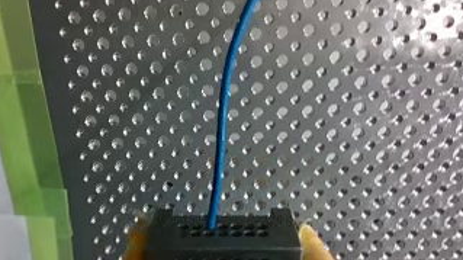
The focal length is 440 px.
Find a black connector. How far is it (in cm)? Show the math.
Pixel: (225, 237)
Edge pixels: (144, 246), (299, 246)
Apparent size = 299 - 144 = 155 px
True size ≈ 4.1 cm
Depth = focal length · true size / apparent size = 440 · 4.1 / 155 = 11.6 cm
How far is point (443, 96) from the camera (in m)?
0.341
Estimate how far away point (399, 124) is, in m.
0.351
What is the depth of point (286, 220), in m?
0.126
